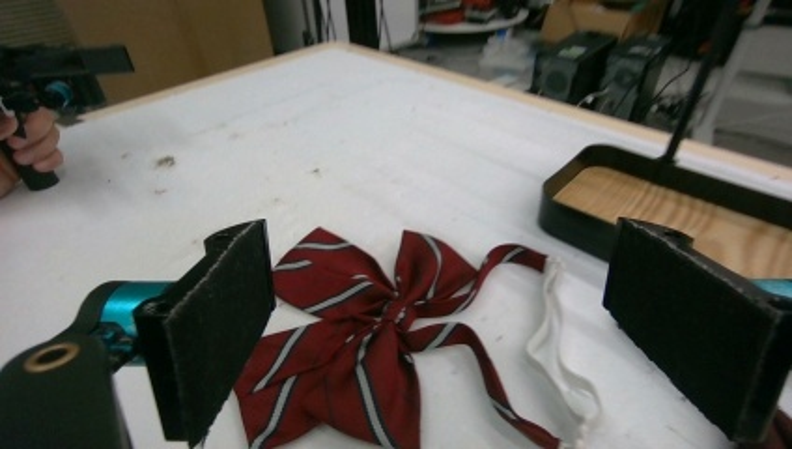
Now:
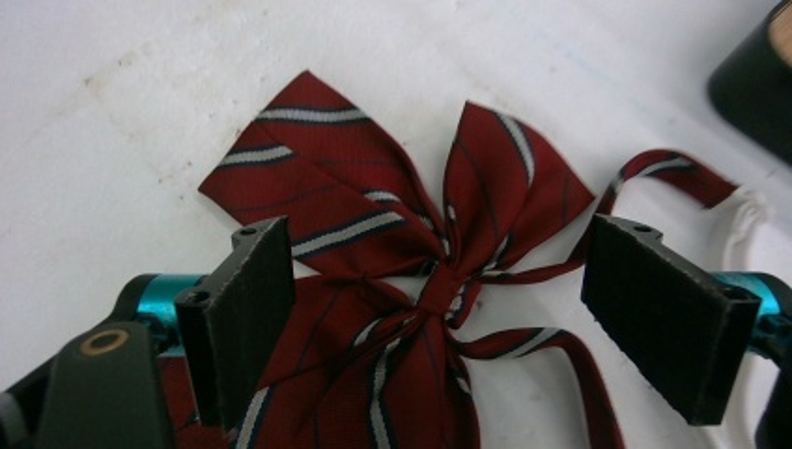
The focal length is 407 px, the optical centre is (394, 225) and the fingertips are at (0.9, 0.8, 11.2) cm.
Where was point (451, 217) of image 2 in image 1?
[398, 281]
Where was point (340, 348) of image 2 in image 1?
[339, 347]
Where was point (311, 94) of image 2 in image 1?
[322, 236]
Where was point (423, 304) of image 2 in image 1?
[384, 317]
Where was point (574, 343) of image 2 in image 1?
[468, 330]
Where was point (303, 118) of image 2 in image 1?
[318, 248]
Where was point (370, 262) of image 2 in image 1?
[355, 308]
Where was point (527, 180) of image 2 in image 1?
[437, 261]
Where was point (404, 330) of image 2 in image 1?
[373, 330]
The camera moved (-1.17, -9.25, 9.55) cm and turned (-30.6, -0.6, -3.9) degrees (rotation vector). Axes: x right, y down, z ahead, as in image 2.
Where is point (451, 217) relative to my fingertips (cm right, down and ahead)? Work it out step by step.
Same point in image 1: (398, 281)
Lens distortion: small
Corrected for the turn = (398, 281) rotated by (30.6, 0.6, 3.9) degrees = (407, 55)
Shift in y = 55 - 217 = -162 px
Pixels from centre = 55 - 225 = -170 px
Depth = (focal length * move down - pixels from centre * move ahead) / shift = (407 * (-9.25) - (-170) * 9.55) / (-162) = (-3764.75 - (-1623.5)) / (-162) = -2141.25 / (-162) = 13.2 cm
Right of the camera = (x - centre x) * depth / focal length = (451 - 394) * 13.2 / 407 = 1.8 cm
Down from the camera = (y - centre y) * depth / focal length = (217 - 225) * 13.2 / 407 = -0.3 cm
From the fingertips = (right, down, depth) - fingertips = (1.8, -0.3, 13.2) - (0.9, 0.8, 11.2) = (0.9, -1.1, 2.0) cm
Would the fingertips close on that exact spot? no
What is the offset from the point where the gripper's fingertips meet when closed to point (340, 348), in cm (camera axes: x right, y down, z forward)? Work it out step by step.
Same point in image 1: (339, 347)
Lens distortion: small
Corrected for the turn = (339, 347) rotated by (30.6, 0.6, 3.9) degrees = (343, 120)
Shift in y = 120 - 348 = -228 px
Pixels from centre = 120 - 225 = -105 px
Depth = (focal length * move down - pixels from centre * move ahead) / shift = (407 * (-9.25) - (-105) * 9.55) / (-228) = (-3764.75 - (-1002.75)) / (-228) = -2762 / (-228) = 12.1 cm
Right of the camera = (x - centre x) * depth / focal length = (340 - 394) * 12.1 / 407 = -1.6 cm
Down from the camera = (y - centre y) * depth / focal length = (348 - 225) * 12.1 / 407 = 3.7 cm
From the fingertips = (right, down, depth) - fingertips = (-1.6, 3.7, 12.1) - (0.9, 0.8, 11.2) = (-2.5, 2.9, 0.9) cm
Would the fingertips close on that exact spot? no
